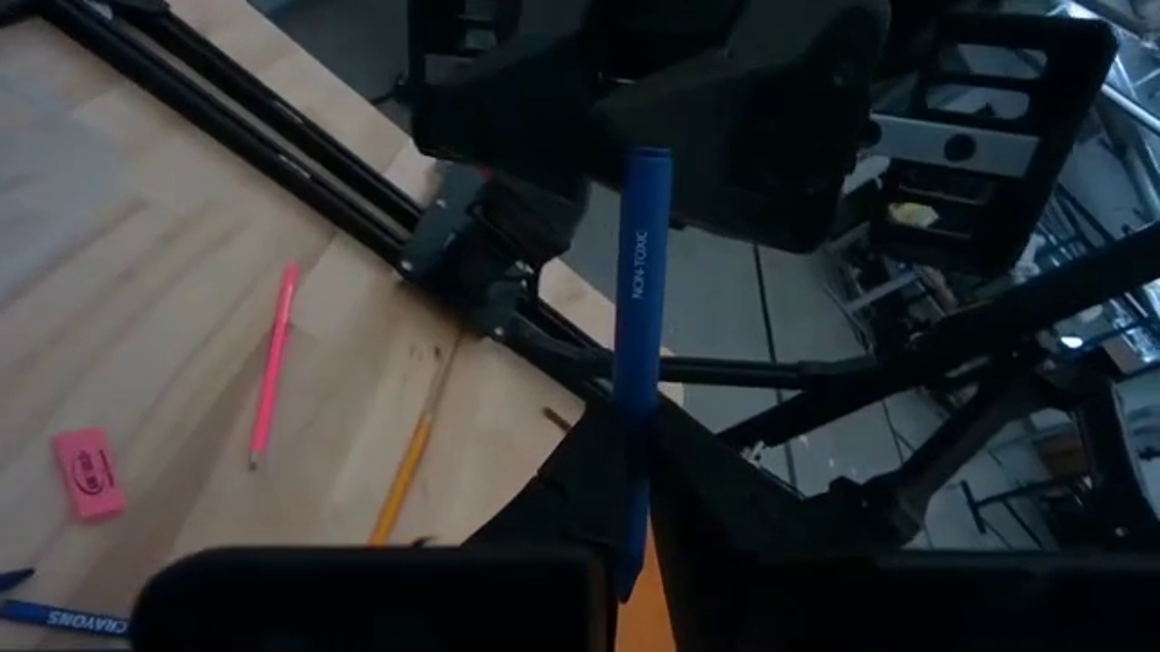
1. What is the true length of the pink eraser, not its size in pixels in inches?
~2.0 inches.
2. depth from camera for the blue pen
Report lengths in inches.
~3.8 inches.
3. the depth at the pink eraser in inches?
~12.2 inches.
